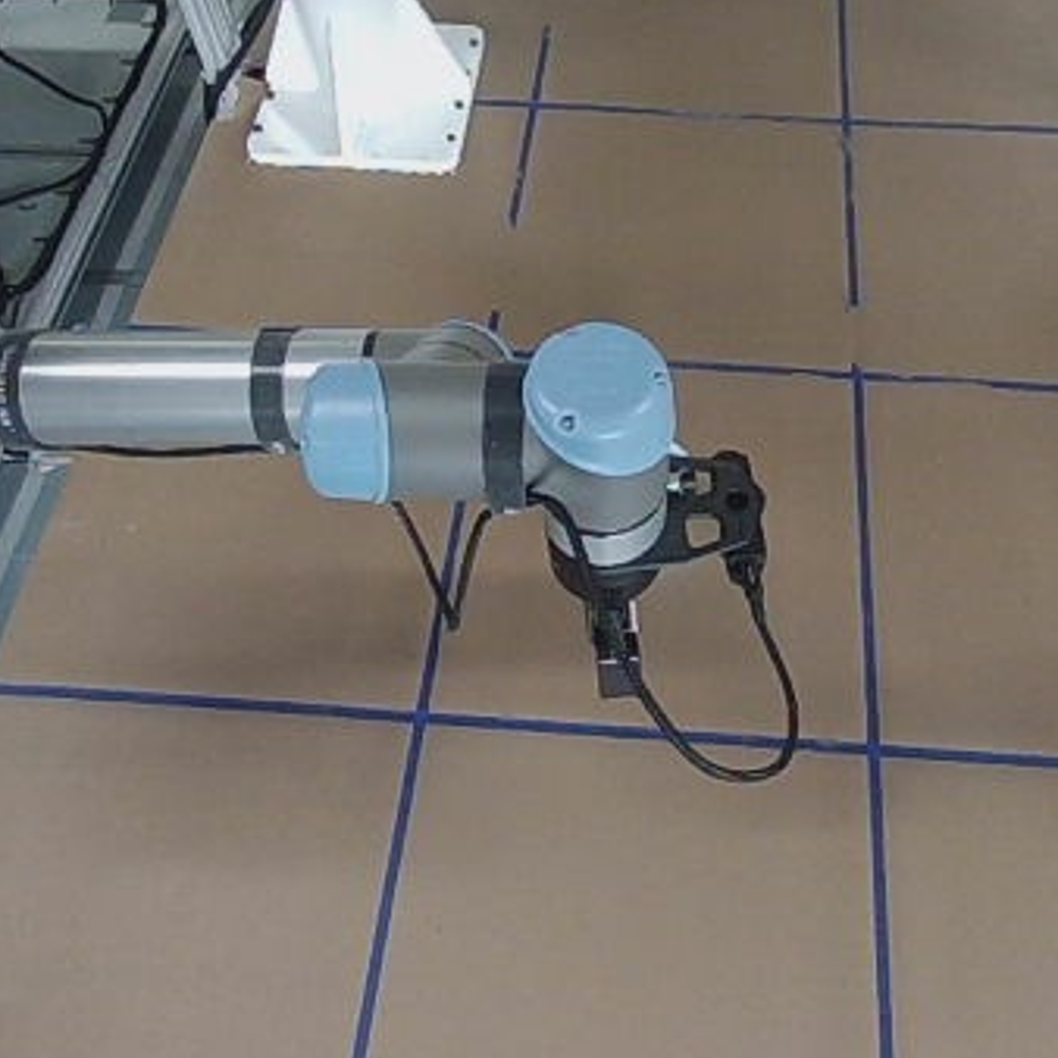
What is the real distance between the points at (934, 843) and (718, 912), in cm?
18.9
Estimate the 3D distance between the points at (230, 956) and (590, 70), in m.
1.095
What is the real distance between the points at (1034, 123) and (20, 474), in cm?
184.9
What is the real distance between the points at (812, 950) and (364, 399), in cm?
60.9
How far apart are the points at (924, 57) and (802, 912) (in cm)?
109.0
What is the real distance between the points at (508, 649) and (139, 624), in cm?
34.5
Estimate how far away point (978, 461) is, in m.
1.182
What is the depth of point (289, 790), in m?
0.987
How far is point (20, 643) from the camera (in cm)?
105.9
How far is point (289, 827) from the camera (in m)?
0.971
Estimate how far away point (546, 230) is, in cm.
135.8
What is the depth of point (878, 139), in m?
1.450
